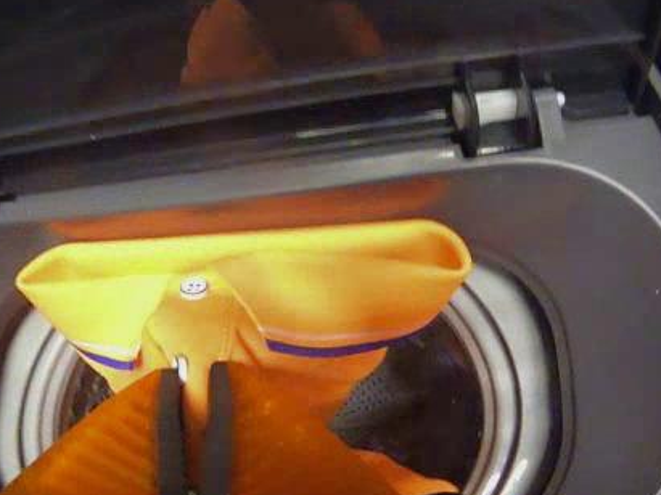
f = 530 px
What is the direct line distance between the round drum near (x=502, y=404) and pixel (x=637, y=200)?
About 114 mm.
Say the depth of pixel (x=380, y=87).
About 172 mm.
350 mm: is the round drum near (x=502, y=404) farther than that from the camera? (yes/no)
No.
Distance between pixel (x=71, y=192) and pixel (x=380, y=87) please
About 130 mm.
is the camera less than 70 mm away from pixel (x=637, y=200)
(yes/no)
No.
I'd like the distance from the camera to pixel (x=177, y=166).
About 192 mm.
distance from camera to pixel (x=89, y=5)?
About 134 mm.
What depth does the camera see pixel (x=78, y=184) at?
About 194 mm.
